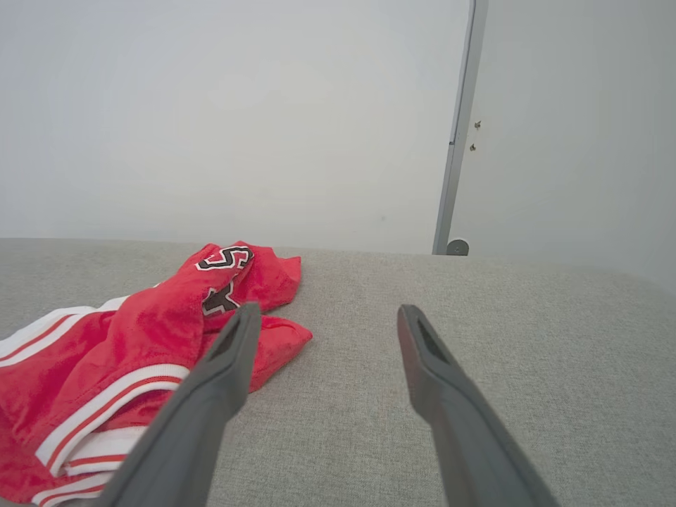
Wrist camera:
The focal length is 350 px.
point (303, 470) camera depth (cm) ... 20.5
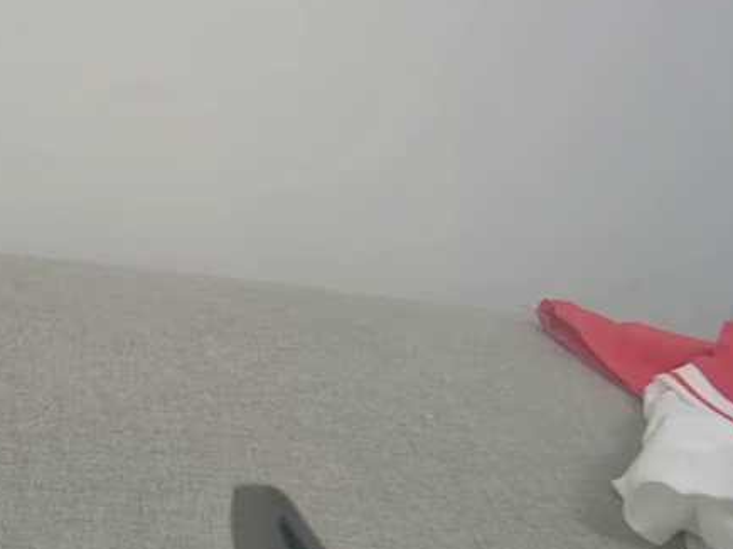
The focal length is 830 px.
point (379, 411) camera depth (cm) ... 37.4
